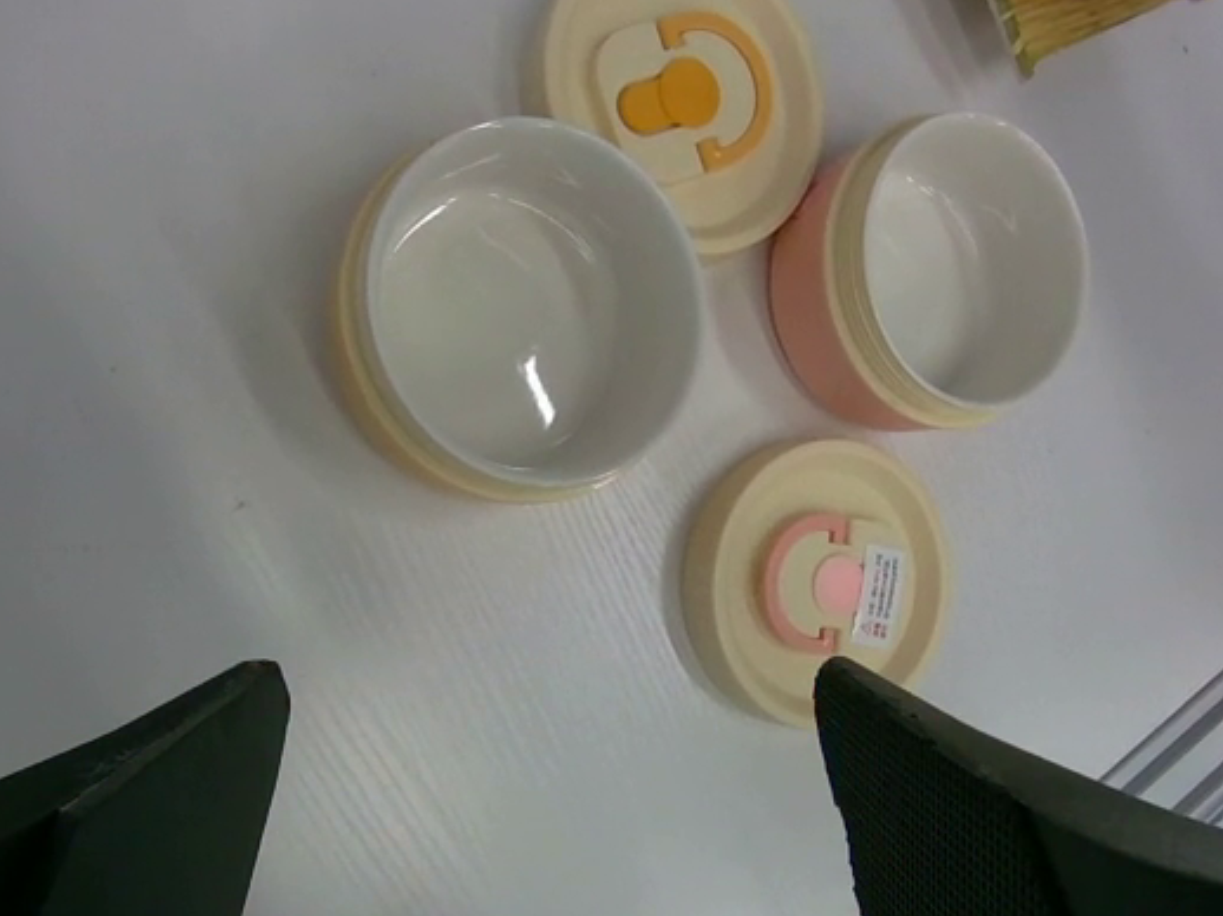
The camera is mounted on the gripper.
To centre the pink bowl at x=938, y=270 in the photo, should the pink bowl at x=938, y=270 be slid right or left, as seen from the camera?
left
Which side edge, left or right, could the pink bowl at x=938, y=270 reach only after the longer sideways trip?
left
